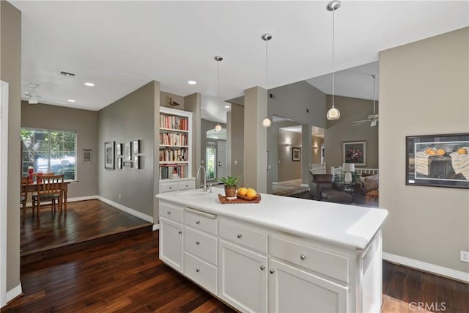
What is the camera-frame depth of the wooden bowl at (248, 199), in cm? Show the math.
Opposite edges: (237, 198), (261, 197)
Physical size parallel to the image plane ≈ 23.9 cm
Size in pixels = √((261 - 237)² + (198 - 197)²) = 24 px
Focal length ≈ 220 px
Depth = focal length × physical size / size in pixels = 220 × 23.9 / 24 = 219.1 cm
